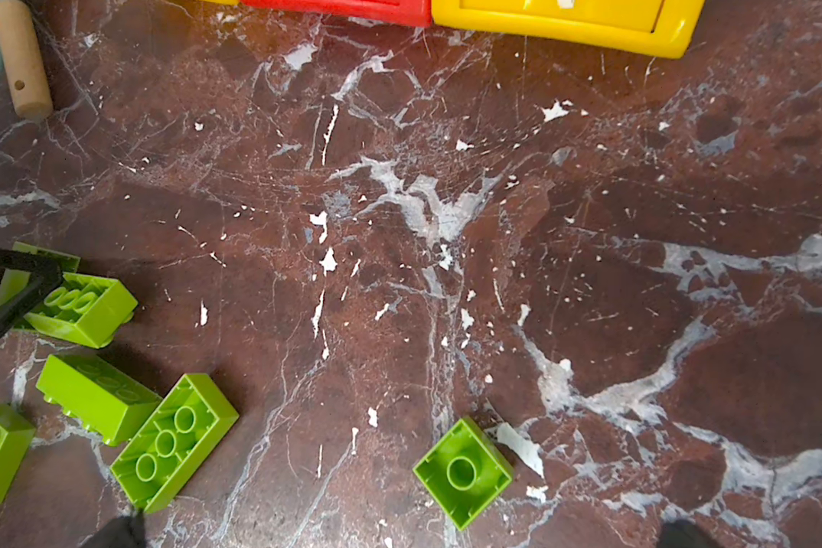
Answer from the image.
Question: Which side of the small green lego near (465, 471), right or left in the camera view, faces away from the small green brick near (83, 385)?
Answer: right

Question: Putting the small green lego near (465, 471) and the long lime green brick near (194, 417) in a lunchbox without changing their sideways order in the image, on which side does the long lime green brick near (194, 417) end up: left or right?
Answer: left

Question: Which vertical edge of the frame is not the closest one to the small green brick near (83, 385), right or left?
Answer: right

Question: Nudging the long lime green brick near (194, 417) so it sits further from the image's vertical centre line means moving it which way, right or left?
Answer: left

